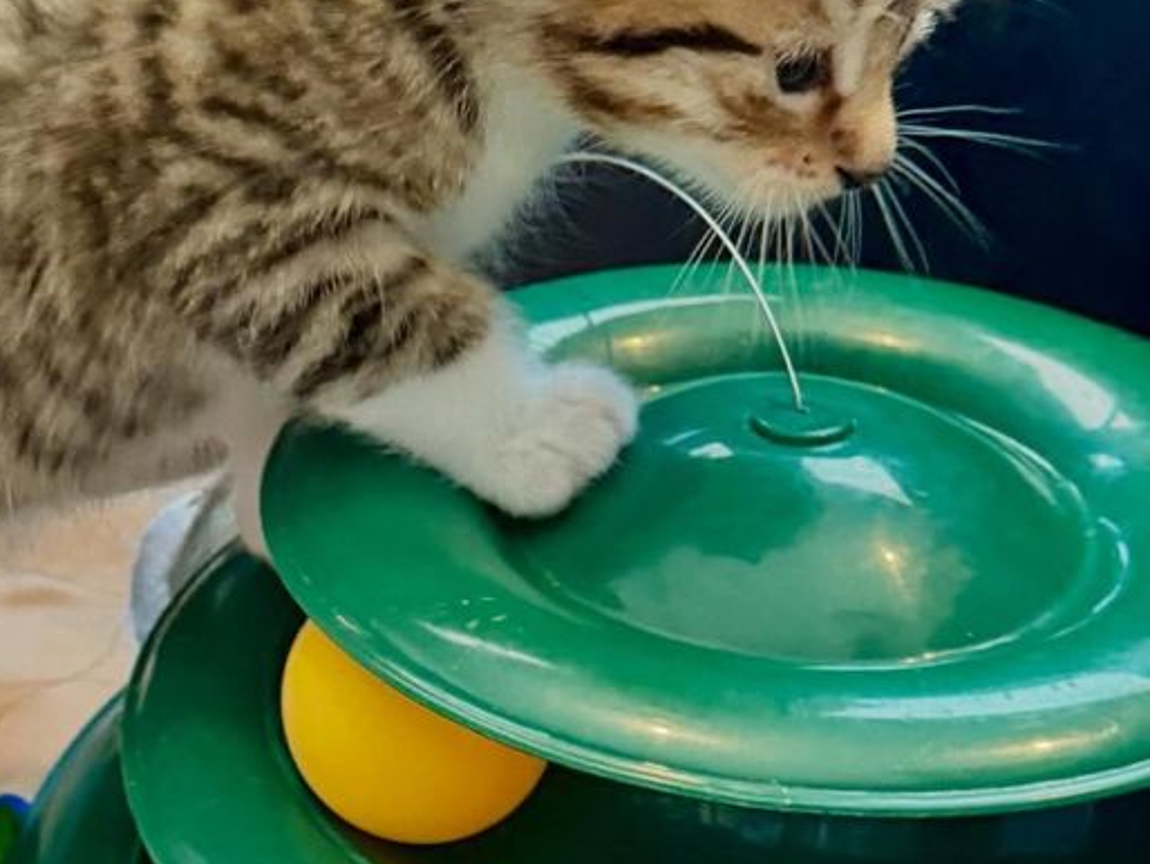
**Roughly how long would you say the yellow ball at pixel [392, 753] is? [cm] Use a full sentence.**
The true length of the yellow ball at pixel [392, 753], not its pixel size, is 3.7 cm.

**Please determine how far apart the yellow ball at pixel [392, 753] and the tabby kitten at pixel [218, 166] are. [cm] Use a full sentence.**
The distance separating the yellow ball at pixel [392, 753] and the tabby kitten at pixel [218, 166] is roughly 9.7 cm.

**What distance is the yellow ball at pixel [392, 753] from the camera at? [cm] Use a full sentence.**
The distance between the lens and the yellow ball at pixel [392, 753] is 48.7 cm.

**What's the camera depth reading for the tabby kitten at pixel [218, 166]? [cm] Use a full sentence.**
From the lens, the tabby kitten at pixel [218, 166] is about 52.3 cm away.

